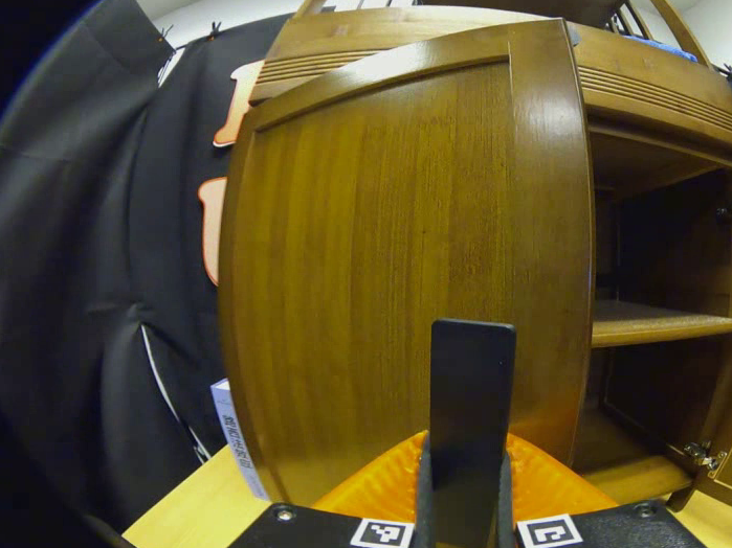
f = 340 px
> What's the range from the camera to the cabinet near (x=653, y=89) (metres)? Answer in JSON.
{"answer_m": 0.192}
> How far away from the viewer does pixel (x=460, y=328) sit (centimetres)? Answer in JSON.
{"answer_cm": 10.8}
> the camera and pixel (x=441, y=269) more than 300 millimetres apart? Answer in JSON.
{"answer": false}
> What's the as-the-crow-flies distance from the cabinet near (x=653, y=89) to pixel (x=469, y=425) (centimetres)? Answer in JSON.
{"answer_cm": 37.7}
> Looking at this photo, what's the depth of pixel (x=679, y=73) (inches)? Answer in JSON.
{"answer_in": 7.1}
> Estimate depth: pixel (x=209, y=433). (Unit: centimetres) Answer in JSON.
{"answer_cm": 85.4}
